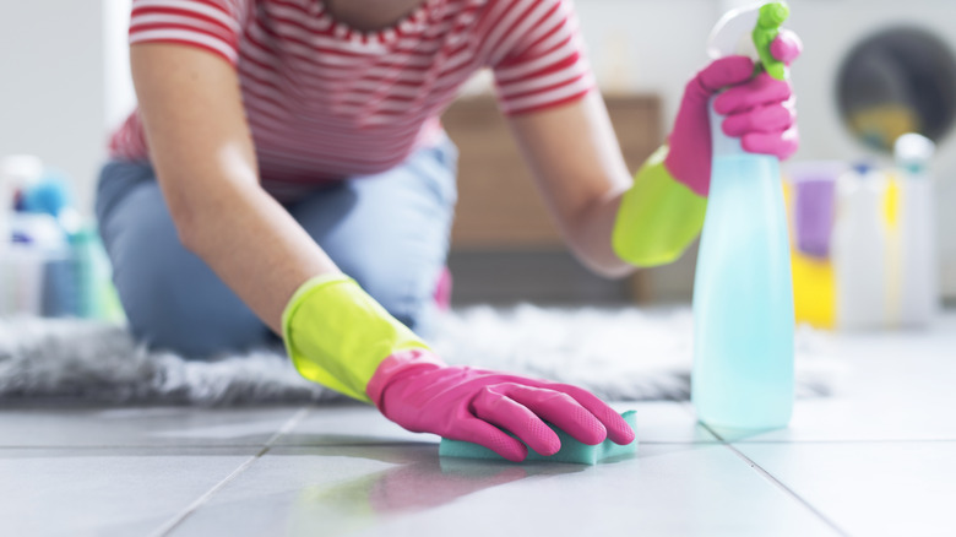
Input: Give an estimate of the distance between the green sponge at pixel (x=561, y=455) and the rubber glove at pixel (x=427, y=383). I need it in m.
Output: 0.1 meters.
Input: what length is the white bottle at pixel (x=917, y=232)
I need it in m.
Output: 0.3 meters.
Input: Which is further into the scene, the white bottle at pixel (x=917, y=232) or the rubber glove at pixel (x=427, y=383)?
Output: The white bottle.
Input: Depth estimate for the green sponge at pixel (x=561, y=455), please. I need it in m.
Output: 0.9 meters.
